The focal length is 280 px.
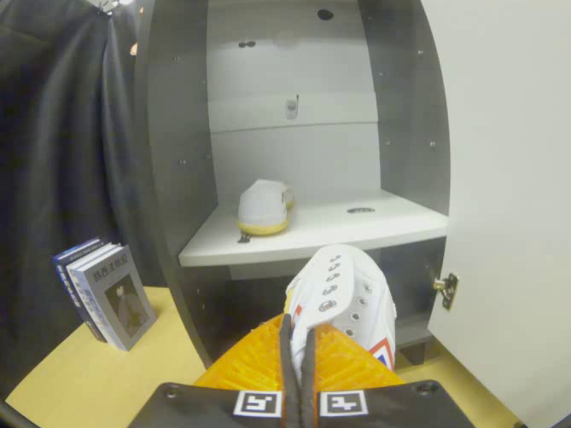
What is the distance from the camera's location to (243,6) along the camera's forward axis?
17.87 inches

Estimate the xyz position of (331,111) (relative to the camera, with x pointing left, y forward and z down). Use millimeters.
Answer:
(-92, 527, -239)

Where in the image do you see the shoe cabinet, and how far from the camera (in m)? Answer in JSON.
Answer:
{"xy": [174, 142], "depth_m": 0.313}

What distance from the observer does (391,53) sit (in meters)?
0.399

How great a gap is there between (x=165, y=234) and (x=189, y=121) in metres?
0.207

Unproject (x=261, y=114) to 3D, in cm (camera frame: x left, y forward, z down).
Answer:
(4.9, 52.1, -22.5)

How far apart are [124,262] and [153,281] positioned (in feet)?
1.016

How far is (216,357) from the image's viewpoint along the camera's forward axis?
35.7 cm

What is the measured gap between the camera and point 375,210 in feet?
1.405

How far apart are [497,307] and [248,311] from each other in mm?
398

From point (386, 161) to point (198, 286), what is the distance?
0.434 m

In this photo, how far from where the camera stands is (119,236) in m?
0.790

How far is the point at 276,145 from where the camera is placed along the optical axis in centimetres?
54.0

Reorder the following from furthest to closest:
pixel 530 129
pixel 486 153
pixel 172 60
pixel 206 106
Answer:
1. pixel 206 106
2. pixel 172 60
3. pixel 486 153
4. pixel 530 129

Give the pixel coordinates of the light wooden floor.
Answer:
(106, 389)

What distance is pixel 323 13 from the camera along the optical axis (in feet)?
1.538

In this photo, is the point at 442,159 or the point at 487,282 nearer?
the point at 487,282

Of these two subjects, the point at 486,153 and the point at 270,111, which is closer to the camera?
the point at 486,153

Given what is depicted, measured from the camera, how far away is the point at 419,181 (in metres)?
0.410
